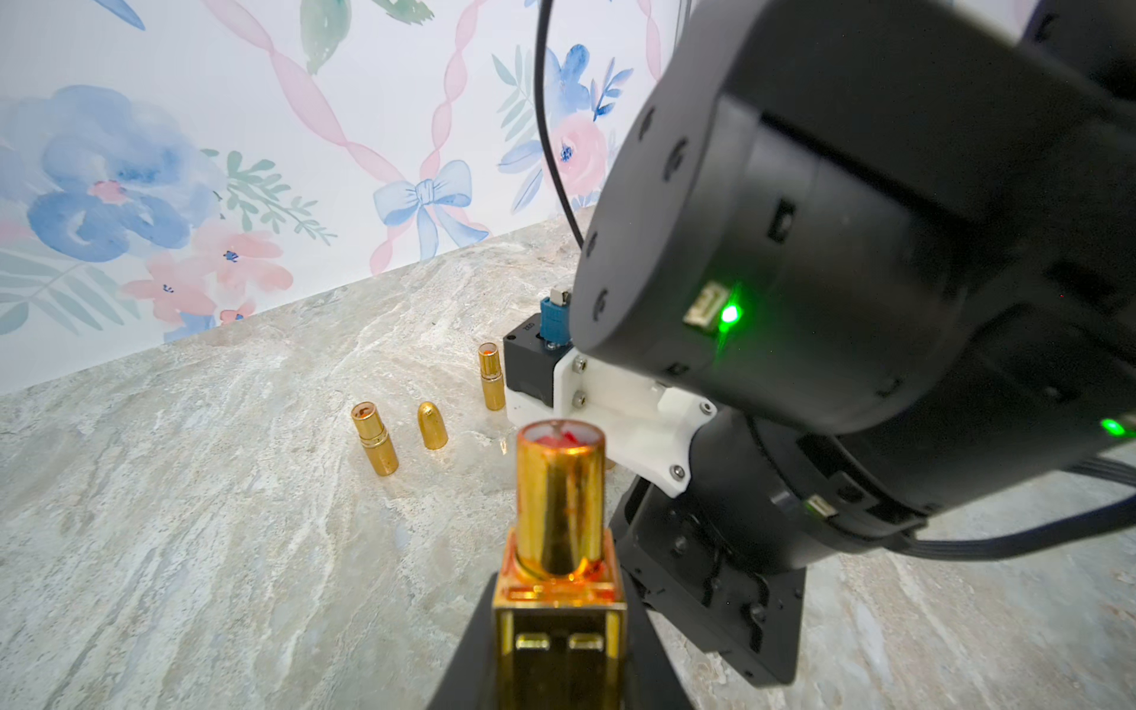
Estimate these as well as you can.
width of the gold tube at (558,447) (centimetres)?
1.6 cm
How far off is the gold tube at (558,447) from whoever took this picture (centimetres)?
6.9 cm
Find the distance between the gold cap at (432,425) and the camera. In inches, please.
12.3 in
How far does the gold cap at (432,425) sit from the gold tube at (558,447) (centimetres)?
26.6 cm
